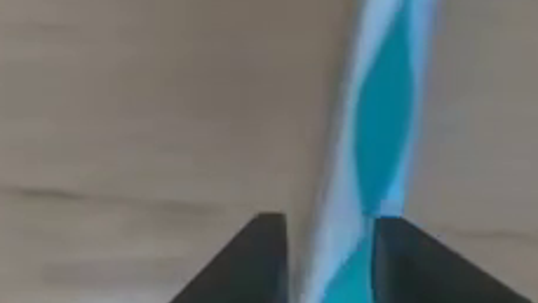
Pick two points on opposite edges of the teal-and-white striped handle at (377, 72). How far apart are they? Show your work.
True size ≈ 1.2 cm
Edge pixels: (348, 68), (422, 80)
Size in the image = √((422 - 348)² + (80 - 68)²) = 75 px
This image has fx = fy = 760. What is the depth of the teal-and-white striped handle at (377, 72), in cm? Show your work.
Depth = focal length × true size / size in the image = 760 × 1.2 / 75 = 12.2 cm
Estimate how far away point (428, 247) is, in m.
0.087
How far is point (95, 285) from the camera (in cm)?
13.5
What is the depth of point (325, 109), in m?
0.126
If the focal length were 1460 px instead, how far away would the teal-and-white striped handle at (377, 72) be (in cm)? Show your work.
Depth = focal length × true size / size in the image = 1460 × 1.2 / 75 = 23.4 cm
